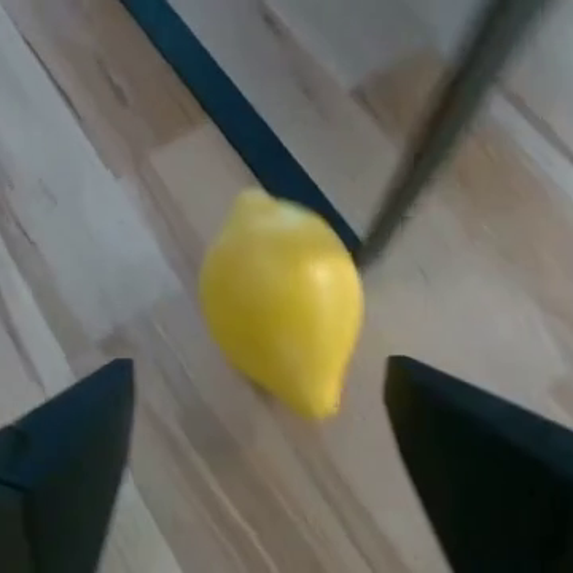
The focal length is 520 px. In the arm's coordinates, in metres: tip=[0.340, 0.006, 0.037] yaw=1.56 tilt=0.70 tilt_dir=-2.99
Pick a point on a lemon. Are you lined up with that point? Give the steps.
Lemon: at (285, 303)
Where the gripper would land if it went straight down: (273, 387)
Gap right in the picture ≈ 0.004 m
Gap up in the picture ≈ 0.018 m
Picture right, in the arm's axes = (cos(yaw), sin(yaw)) = (cos(1.56), sin(1.56)) = (0.011, 1.000)
Picture up, in the arm's axes = (-sin(yaw), cos(yaw)) = (-1.000, 0.011)
Move = gap right * picture right + gap up * picture up = 0.004 * (0.011, 1.000) + 0.018 * (-1.000, 0.011) = (-0.018, 0.004) m
Target = tip + move = (0.340, 0.006) + (-0.018, 0.004) = (0.322, 0.010) m
Length of the move = sqrt((-0.018)^2 + 0.004^2) = 0.018 m
Lined up (within 0.02 m)? 0.018 < 0.02, so yes
